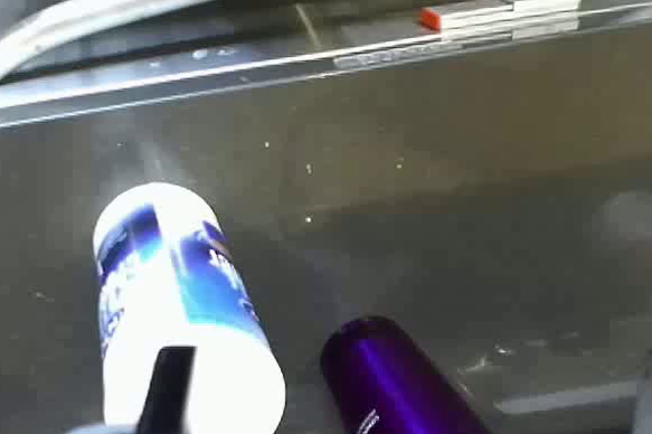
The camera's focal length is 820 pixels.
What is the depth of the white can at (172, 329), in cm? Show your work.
True size ≈ 7.4 cm
Opposite edges: (100, 334), (259, 324)
Size in the image = √((259 − 100)² + (334 − 324)²) = 159 px
Distance = focal length × true size ÷ size in the image = 820 × 7.4 ÷ 159 = 38.2 cm
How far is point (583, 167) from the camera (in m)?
0.548
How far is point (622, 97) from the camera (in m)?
0.530
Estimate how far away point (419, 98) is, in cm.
50.0
